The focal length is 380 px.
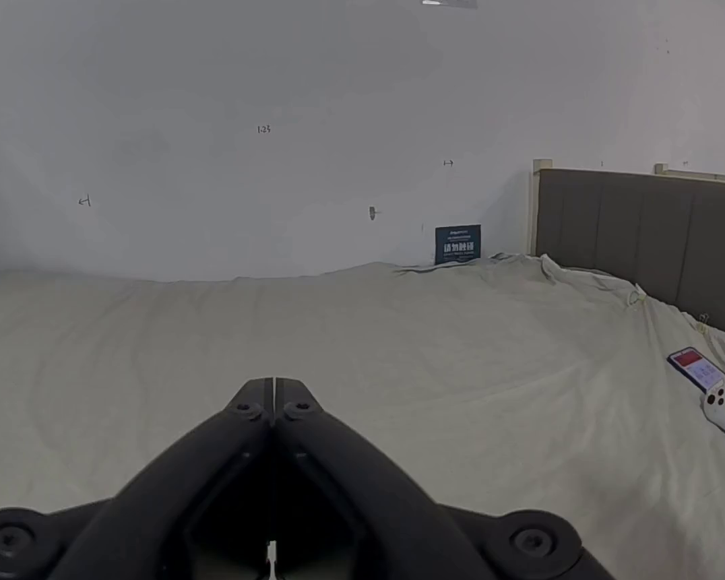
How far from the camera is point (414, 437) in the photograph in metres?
0.48

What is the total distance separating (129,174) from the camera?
102.5 centimetres

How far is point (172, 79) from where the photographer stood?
961 millimetres

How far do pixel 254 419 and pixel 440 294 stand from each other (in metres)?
0.90

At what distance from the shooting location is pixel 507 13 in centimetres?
110.4

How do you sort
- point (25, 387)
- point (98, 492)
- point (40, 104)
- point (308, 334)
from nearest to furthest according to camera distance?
point (98, 492) → point (25, 387) → point (308, 334) → point (40, 104)

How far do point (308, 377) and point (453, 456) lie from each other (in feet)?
0.87

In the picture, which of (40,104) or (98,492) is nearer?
(98,492)

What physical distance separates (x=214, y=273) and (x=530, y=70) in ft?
4.42

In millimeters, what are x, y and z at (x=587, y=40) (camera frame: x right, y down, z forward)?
(1002, -929, 1193)

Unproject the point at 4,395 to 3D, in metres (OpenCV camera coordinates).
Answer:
(-0.538, 0.205, 0.408)

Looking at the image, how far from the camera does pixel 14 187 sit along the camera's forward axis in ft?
3.08

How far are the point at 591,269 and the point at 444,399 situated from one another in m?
0.68

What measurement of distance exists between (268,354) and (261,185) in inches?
25.53

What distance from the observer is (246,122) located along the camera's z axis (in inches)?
41.59

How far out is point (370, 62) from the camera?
1.07 m

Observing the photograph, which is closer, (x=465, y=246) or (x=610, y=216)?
(x=610, y=216)

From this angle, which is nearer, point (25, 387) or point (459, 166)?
point (25, 387)

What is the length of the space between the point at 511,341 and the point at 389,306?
30.4 centimetres

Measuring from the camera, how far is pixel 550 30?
3.781ft

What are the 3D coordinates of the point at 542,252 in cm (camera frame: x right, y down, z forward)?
(61.3, -10.2, 122.0)

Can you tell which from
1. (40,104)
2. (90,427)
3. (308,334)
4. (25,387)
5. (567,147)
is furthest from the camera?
(567,147)

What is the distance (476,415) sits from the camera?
1.708ft
